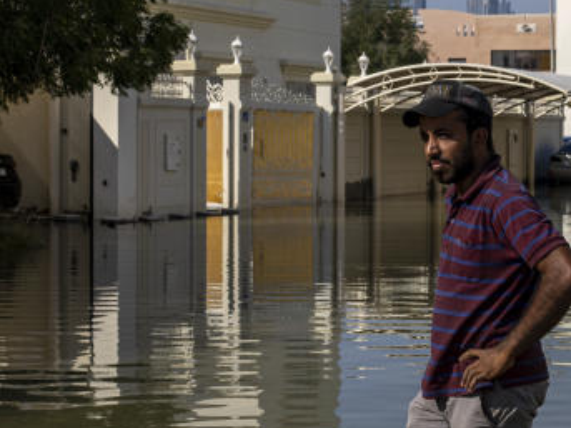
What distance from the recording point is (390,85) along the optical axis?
1429 inches

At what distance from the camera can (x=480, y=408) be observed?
474cm

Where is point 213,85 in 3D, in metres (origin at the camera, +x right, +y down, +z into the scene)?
(-1.35, -2.45, 29.57)

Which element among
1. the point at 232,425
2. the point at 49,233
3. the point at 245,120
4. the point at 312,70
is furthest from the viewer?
the point at 312,70

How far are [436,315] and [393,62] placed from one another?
65.1 m

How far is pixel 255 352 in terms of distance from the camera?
37.6ft

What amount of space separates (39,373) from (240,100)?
19.5 meters

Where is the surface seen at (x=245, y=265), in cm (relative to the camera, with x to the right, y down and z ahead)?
(-48, 62, 1885)

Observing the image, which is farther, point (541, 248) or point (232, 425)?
point (232, 425)

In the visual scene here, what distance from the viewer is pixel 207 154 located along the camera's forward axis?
2965cm

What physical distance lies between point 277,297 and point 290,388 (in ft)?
17.9

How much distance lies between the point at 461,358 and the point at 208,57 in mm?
31259

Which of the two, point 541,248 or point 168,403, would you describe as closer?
point 541,248

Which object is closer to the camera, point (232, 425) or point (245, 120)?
point (232, 425)

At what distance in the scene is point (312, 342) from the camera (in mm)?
11974

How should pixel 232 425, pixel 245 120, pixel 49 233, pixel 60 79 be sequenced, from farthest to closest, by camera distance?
pixel 245 120 > pixel 49 233 > pixel 60 79 > pixel 232 425

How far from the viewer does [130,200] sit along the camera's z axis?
2651cm

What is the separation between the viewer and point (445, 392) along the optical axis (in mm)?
4852

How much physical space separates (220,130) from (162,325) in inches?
666

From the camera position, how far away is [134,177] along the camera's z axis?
87.1ft

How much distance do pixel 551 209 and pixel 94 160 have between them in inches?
424

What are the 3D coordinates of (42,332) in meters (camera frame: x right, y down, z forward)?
(-1.94, 0.95, 12.68)

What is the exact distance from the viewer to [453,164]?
4.87m
